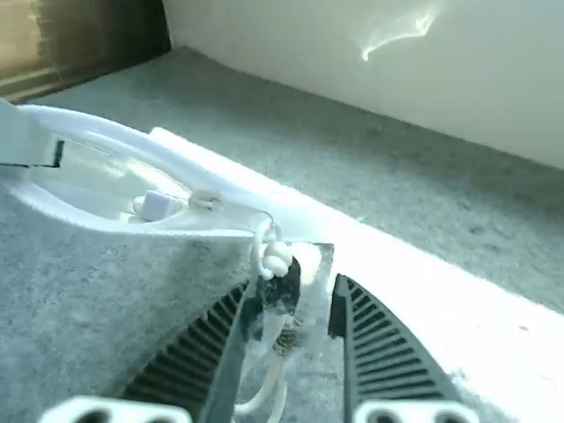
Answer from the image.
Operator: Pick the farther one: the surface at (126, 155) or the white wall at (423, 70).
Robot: Farther: the white wall at (423, 70)
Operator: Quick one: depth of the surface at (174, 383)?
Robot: Looks like 0.083 m.
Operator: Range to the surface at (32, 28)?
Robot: It's roughly 0.557 m from the lens.
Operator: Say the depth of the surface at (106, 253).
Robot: Looks like 0.332 m.
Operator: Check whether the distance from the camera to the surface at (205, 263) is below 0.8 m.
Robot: yes
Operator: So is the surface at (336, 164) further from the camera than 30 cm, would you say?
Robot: yes
